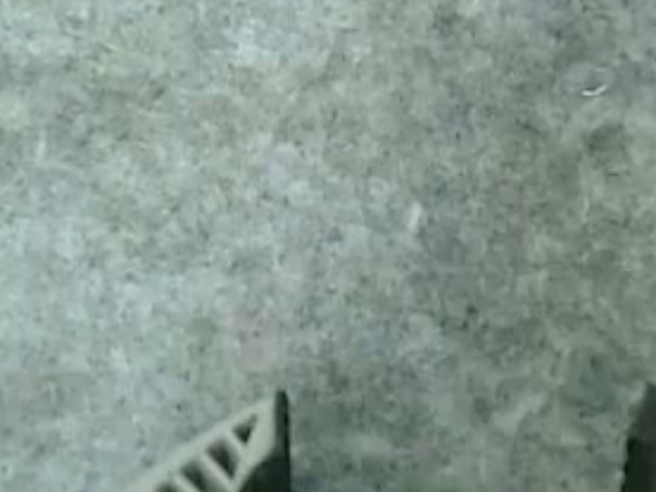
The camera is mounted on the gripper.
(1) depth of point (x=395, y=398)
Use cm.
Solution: 15.7 centimetres
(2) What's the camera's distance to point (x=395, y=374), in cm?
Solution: 15.8 centimetres
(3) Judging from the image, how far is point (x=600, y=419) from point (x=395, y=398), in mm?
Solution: 32 millimetres
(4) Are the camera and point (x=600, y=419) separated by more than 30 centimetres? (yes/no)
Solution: No
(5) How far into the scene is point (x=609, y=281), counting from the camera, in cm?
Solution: 16.8 centimetres
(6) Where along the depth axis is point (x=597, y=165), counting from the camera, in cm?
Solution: 17.3 centimetres
